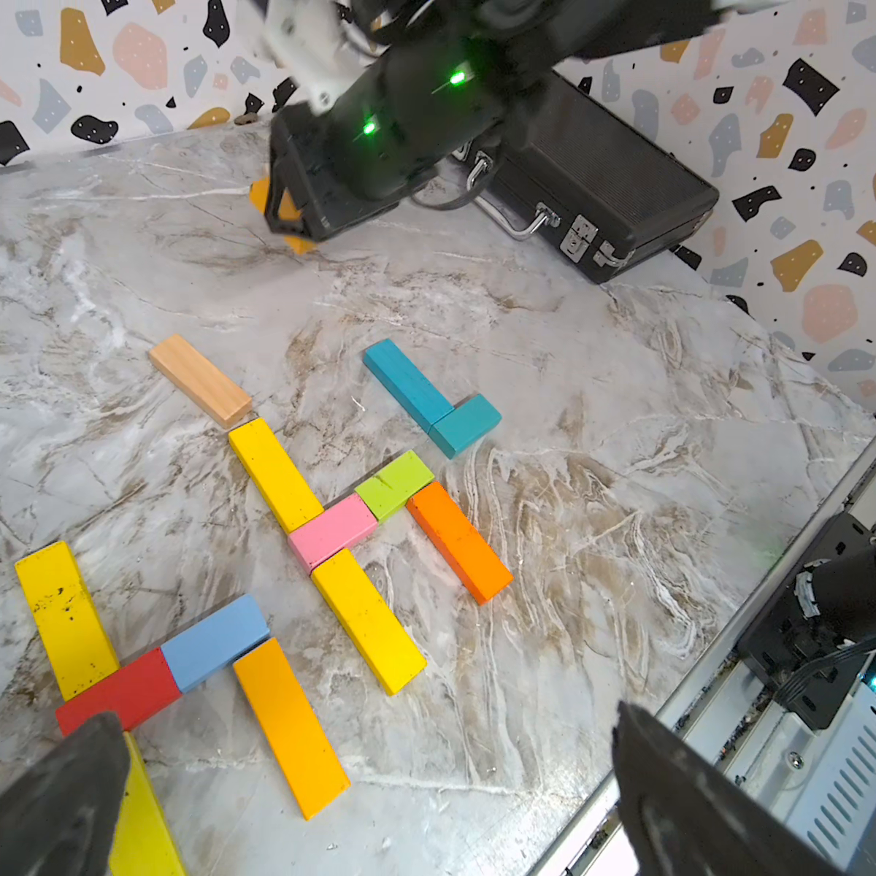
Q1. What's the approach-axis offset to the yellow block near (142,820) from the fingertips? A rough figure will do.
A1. 9 centimeters

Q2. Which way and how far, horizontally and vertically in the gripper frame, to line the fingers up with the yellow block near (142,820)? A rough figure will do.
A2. 12 centimeters left, 19 centimeters down

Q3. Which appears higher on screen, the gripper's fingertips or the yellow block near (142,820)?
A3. the gripper's fingertips

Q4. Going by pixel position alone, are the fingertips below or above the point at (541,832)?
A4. above

